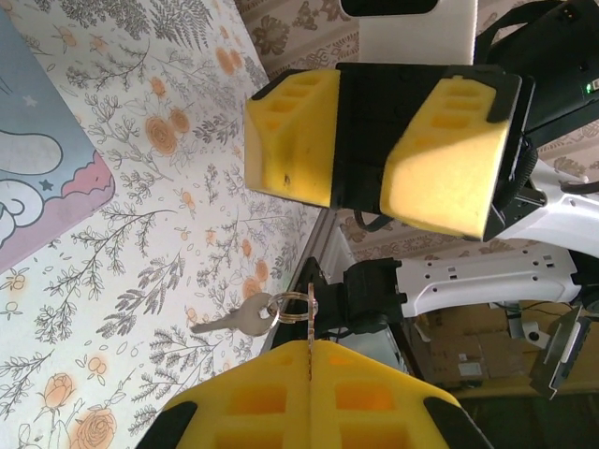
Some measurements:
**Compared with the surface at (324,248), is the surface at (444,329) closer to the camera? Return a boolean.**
False

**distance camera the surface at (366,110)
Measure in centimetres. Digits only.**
16.6

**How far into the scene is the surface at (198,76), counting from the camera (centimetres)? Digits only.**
44.8

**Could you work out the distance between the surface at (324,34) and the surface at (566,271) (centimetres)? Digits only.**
52.0

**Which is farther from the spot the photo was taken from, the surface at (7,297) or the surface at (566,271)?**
surface at (566,271)

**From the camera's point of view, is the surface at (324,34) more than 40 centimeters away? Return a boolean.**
True

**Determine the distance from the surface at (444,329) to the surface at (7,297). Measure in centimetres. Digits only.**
189.5

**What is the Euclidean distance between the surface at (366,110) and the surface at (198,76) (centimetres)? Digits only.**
34.9

